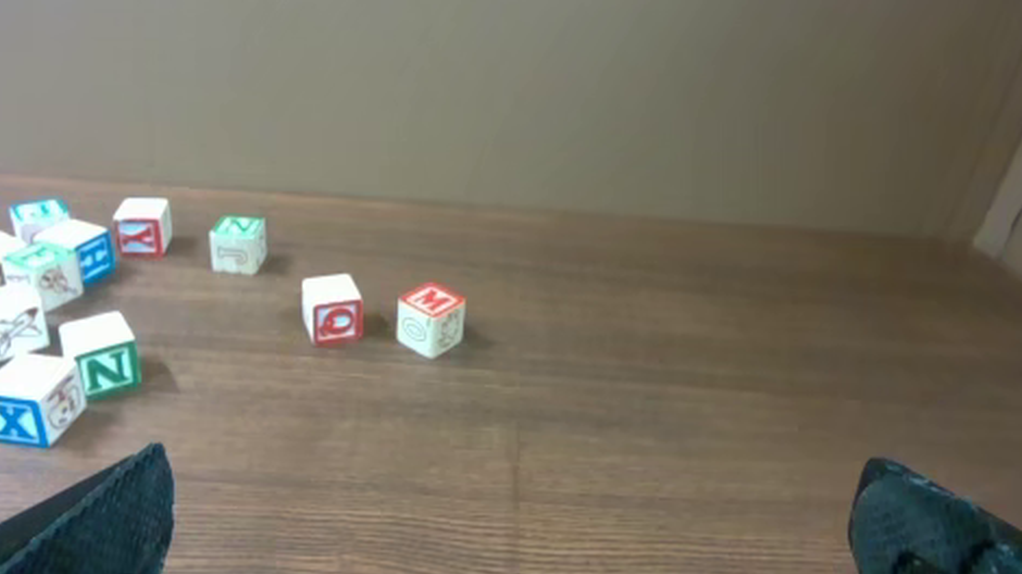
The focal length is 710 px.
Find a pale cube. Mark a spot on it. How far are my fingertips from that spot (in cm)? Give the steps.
Where the fingertips would meet: pixel (511, 491), depth ~ 9.5 cm
Pale cube: pixel (38, 396), depth ~ 31.8 cm
Forward = object depth - fingertip depth = 31.8 - 9.5 = 22.3 cm
Right of the fingertips ~ -21.6 cm
Down from the fingertips ~ 4.0 cm
Total distance = sqrt(forward**2 + right**2 + down**2) = sqrt(22.3**2 + (-21.6)**2 + 4.0**2) = 31.3 cm
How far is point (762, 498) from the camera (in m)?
0.35
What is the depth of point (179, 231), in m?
0.53
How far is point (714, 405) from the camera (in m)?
0.42
